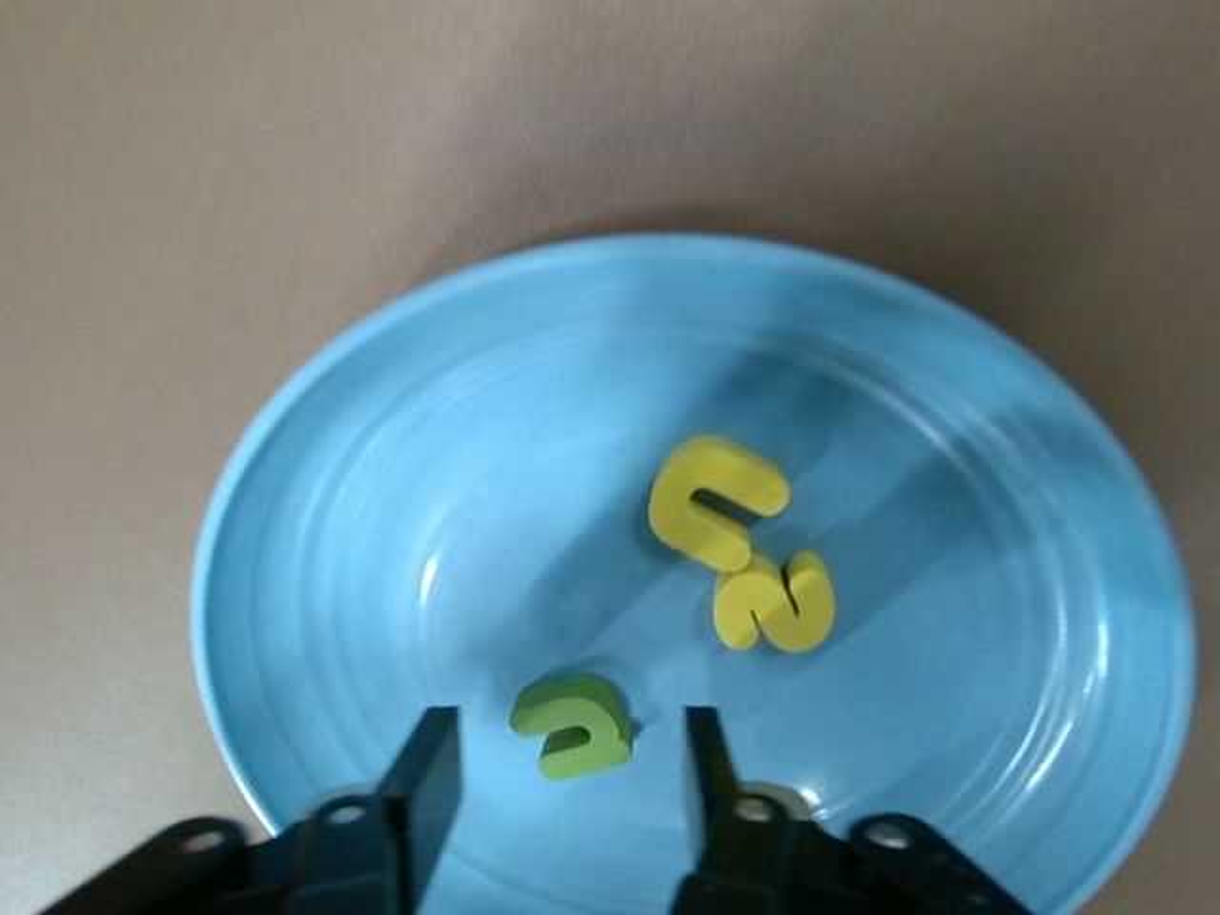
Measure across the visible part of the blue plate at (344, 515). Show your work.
Actual size ≈ 18.3 cm
Edge pixels: (193, 575), (1182, 575)
Apparent size = 1182 - 193 = 989 px
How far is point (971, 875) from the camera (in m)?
0.098
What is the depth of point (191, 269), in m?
0.146
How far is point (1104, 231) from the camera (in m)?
0.126
